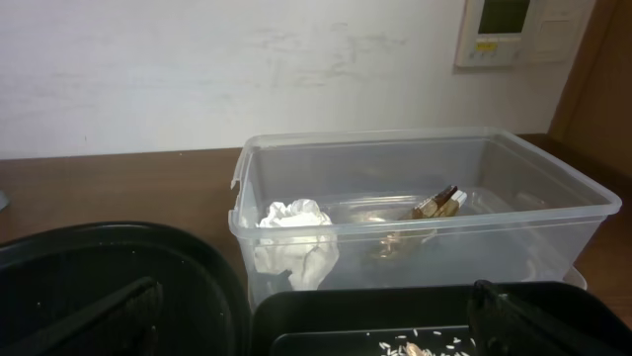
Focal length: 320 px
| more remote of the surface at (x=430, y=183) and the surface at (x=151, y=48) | The surface at (x=151, y=48) |
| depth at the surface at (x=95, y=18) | 49.7 centimeters |
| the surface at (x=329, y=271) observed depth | 26.0 centimeters |
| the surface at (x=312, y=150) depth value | 39.1 centimeters |
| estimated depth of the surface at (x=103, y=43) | 51.4 centimeters |
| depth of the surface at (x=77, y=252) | 36.2 centimeters |
